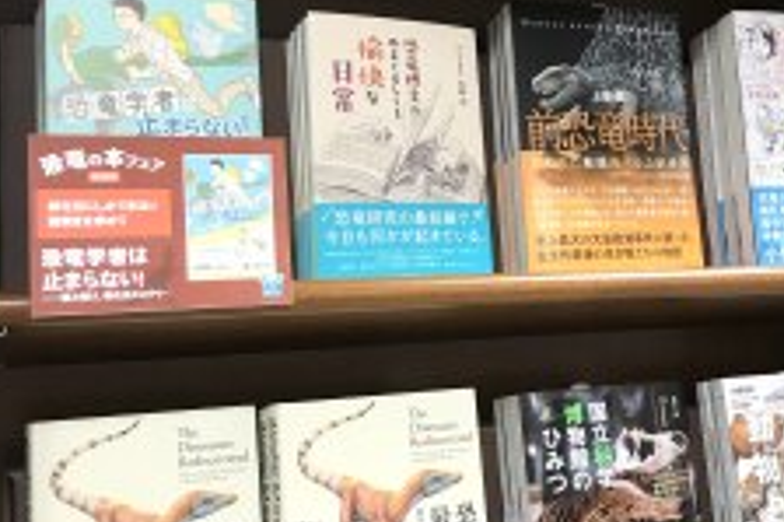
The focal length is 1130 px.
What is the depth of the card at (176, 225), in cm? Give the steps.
Edges: (29, 228), (291, 228)
Physical size ≈ 15.6 cm
Size in the image = 291 − 29 = 262 px
Distance = focal length × physical size ÷ size in the image = 1130 × 15.6 ÷ 262 = 67.3 cm
